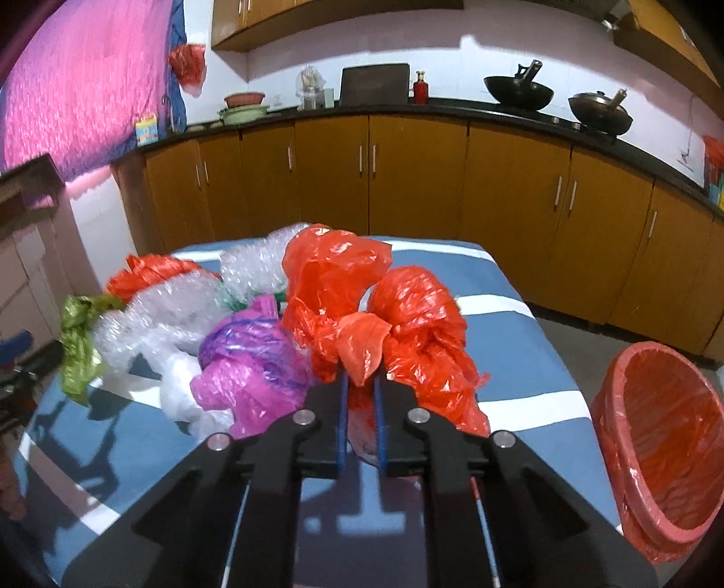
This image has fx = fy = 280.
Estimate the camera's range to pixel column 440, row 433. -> That's 7 cm.
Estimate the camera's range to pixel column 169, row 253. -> That's 111 cm.
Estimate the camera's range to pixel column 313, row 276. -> That's 13 cm.
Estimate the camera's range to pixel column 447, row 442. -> That's 6 cm.
